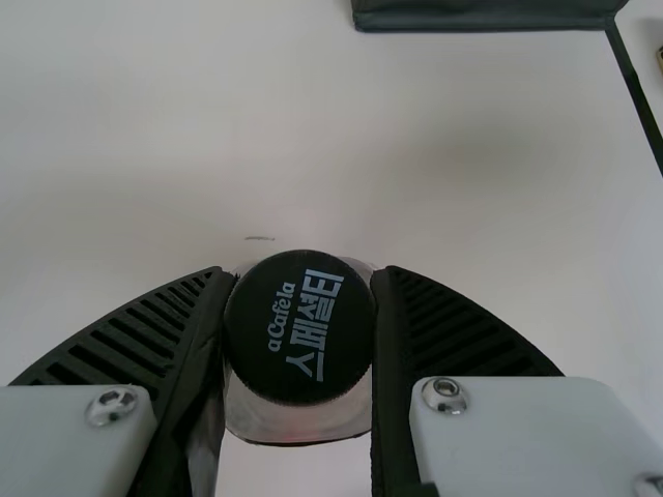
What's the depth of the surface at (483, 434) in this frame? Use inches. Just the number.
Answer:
2.4
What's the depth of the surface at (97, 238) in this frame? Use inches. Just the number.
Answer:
11.9
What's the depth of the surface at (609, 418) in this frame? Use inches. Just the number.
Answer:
2.5
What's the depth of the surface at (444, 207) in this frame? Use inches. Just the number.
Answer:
13.9
